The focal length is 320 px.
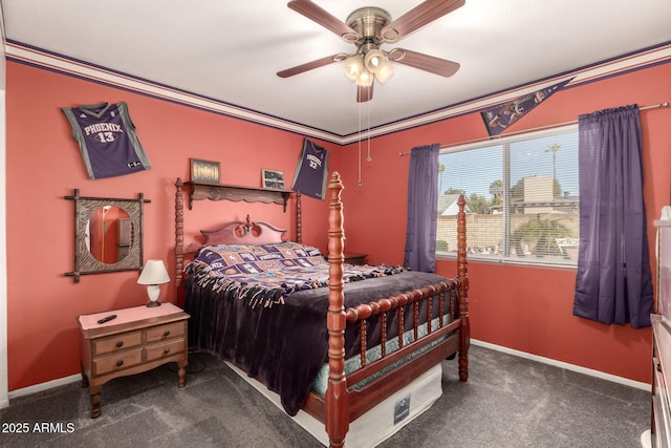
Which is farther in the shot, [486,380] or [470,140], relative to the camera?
[470,140]

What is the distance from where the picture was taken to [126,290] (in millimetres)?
2963

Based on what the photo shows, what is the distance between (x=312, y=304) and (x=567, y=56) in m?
2.87

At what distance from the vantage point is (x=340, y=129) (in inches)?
184

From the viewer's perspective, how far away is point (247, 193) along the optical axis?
12.6 ft

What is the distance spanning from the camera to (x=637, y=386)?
2.59 meters

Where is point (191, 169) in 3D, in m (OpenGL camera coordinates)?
(-1.51, 0.57, -3.38)

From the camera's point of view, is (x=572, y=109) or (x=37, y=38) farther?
(x=572, y=109)

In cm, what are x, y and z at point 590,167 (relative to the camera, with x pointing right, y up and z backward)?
(220, 49, -278)

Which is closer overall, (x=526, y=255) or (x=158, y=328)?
(x=158, y=328)

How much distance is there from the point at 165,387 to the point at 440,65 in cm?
313

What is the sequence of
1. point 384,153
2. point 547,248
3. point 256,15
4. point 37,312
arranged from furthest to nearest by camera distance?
1. point 384,153
2. point 547,248
3. point 37,312
4. point 256,15

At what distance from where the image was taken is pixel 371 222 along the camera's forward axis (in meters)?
4.59

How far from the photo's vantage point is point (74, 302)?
8.87 ft

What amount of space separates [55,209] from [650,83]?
16.0 feet

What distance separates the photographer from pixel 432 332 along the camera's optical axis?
238 centimetres

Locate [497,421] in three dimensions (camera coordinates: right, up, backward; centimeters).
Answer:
(107, -130, -213)

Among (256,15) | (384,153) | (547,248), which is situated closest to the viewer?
(256,15)

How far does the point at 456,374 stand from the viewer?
2816 mm

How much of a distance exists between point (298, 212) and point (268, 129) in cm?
112

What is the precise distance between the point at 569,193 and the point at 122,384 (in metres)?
4.22

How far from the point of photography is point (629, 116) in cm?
259

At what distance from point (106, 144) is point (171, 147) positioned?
1.85ft
